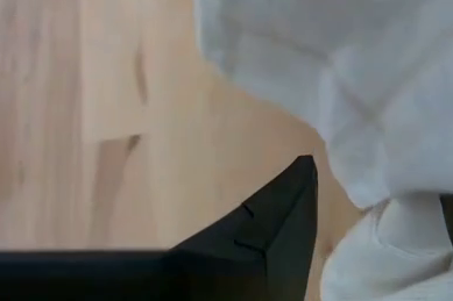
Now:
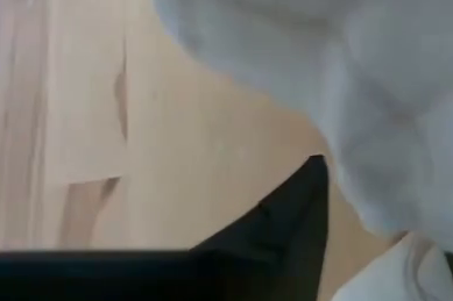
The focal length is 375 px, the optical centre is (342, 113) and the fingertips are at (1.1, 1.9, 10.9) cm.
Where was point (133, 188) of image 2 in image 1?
[153, 147]
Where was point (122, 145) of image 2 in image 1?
[142, 107]
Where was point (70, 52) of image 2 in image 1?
[98, 37]
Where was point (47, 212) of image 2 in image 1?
[84, 169]
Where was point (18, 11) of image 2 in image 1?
[54, 5]
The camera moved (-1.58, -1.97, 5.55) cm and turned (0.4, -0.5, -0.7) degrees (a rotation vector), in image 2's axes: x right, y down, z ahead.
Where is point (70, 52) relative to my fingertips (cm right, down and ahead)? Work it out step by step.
Same point in image 1: (98, 37)
Lens distortion: small
Corrected for the turn = (98, 37) rotated by (-0.4, 0.5, 0.7) degrees = (104, 37)
Shift in x = 104 - 70 = 34 px
Pixels from centre = 104 - 342 = -238 px
Depth = (focal length × move right - pixels from centre × move ahead) / shift = (375 × (-1.58) - (-238) × 5.55) / 34 = (-592.5 - (-1320.9)) / 34 = 728.4 / 34 = 21.4 cm
Right of the camera ≈ -15.7 cm
Down from the camera ≈ -3.5 cm
From the fingertips = (right, down, depth) - fingertips = (-15.7, -3.5, 21.4) - (1.1, 1.9, 10.9) = (-16.8, -5.4, 10.5) cm
If I closed now, would that point be between the fingertips? no
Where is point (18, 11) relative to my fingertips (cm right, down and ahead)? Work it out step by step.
Same point in image 1: (54, 5)
Lens distortion: small
Corrected for the turn = (54, 5) rotated by (-0.4, 0.5, 0.7) degrees = (61, 5)
Shift in x = 61 - 18 = 43 px
Pixels from centre = 61 - 342 = -281 px
Depth = (focal length × move right - pixels from centre × move ahead) / shift = (375 × (-1.58) - (-281) × 5.55) / 43 = (-592.5 - (-1559.55)) / 43 = 967.05 / 43 = 22.5 cm
Right of the camera ≈ -19.7 cm
Down from the camera ≈ -6.2 cm
From the fingertips = (right, down, depth) - fingertips = (-19.7, -6.2, 22.5) - (1.1, 1.9, 10.9) = (-20.8, -8.1, 11.6) cm
If I closed now, would that point be between the fingertips? no
